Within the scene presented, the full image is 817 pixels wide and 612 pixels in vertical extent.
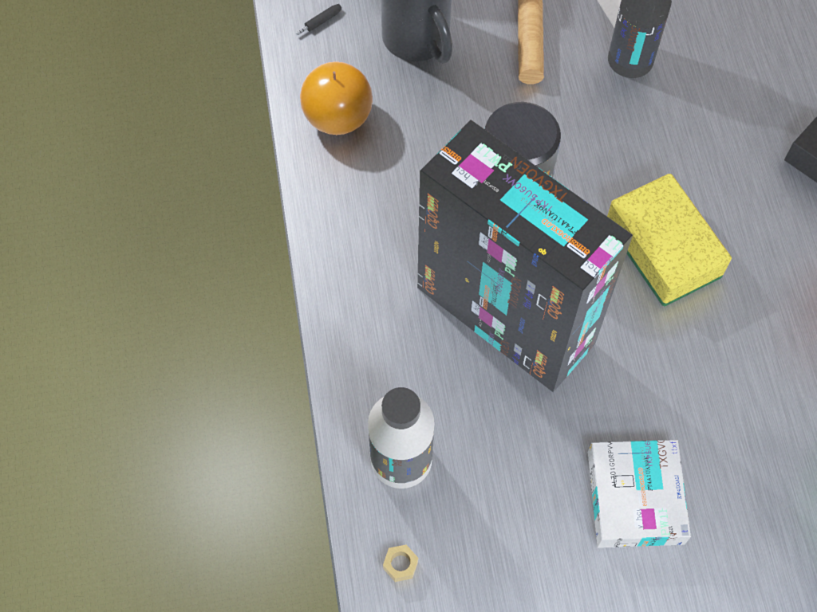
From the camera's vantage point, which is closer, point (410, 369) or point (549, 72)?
point (410, 369)

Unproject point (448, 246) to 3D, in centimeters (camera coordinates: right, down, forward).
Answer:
(3.3, -4.9, 104.1)

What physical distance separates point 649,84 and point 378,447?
49.3 centimetres

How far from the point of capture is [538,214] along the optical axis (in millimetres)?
955

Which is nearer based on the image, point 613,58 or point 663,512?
point 663,512

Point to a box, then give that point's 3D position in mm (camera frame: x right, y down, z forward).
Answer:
[638, 493], at (191, 156, 1051)

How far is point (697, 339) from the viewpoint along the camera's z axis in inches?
44.87

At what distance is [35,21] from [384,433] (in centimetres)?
171.9

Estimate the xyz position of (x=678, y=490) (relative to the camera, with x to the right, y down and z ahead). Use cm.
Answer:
(22.4, 15.3, 105.2)

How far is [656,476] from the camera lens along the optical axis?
3.467ft

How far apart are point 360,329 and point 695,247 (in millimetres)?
309

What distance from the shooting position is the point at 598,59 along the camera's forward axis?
1.269 metres

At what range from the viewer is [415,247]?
117.8cm

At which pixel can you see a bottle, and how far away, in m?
[400, 438], 0.987 m

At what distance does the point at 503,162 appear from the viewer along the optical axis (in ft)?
3.198

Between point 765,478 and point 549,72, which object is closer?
point 765,478

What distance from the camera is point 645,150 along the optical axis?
4.016ft

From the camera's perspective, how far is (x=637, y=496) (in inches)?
41.33

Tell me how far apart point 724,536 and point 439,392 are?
27.1cm
